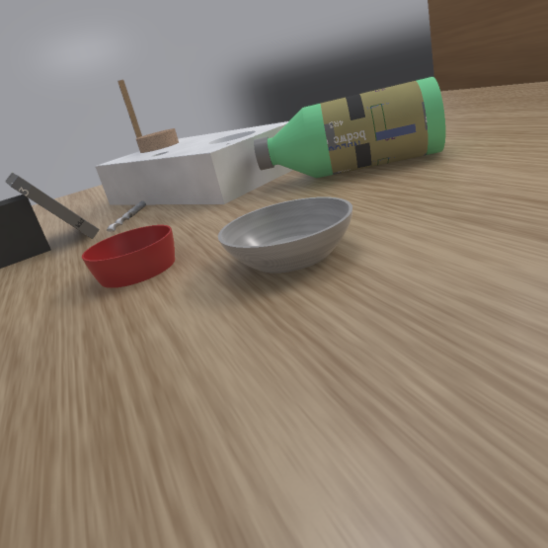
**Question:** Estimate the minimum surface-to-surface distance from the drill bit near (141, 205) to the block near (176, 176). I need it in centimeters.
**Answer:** 0.5

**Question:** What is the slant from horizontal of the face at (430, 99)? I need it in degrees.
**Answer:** 57

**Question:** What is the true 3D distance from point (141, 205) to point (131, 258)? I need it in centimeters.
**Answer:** 23.4

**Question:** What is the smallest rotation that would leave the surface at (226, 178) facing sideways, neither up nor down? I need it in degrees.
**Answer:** 0

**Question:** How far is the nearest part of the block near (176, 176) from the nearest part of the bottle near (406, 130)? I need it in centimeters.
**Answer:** 0.5

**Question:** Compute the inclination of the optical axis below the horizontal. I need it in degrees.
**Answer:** 23

